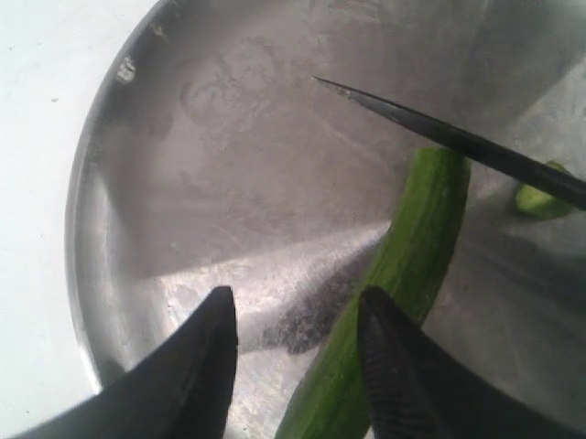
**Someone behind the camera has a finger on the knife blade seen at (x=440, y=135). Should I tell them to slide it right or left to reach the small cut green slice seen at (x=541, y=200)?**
Right.

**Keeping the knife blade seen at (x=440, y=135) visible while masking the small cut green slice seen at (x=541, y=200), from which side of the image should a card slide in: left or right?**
Right.

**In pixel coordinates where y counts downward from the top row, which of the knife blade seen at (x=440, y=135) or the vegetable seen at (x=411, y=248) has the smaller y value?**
The knife blade.

